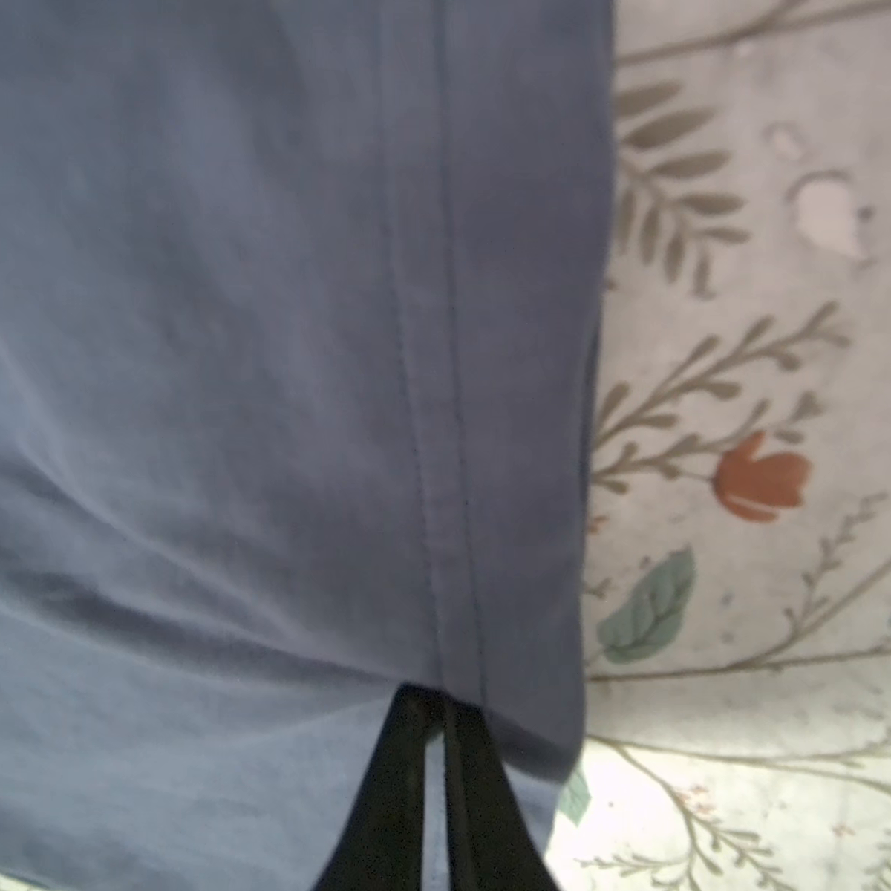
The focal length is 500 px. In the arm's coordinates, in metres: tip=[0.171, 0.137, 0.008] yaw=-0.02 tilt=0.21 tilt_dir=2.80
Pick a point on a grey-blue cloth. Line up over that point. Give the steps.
Grey-blue cloth: at (168, 273)
Spot straight below the gripper: (442, 706)
Error right in the picture ≈ -0.036 m
Error up in the picture ≈ 0.076 m
Picture right, in the arm's axes = (cos(yaw), sin(yaw)) = (cos(-0.02), sin(-0.02)) = (1.000, -0.020)
Picture up, in the arm's axes = (-sin(yaw), cos(yaw)) = (0.020, 1.000)
Move = error right × picture right + error up × picture up = -0.036 × (1.000, -0.020) + 0.076 × (0.020, 1.000) = (-0.034, 0.077) m
Goal = tip + move = (0.171, 0.137) + (-0.034, 0.077) = (0.137, 0.214) m
Length of the move = √((-0.034)² + 0.077²) = 0.084 m
Already lined up (within 0.02 m)? 0.084 ≥ 0.02, so no
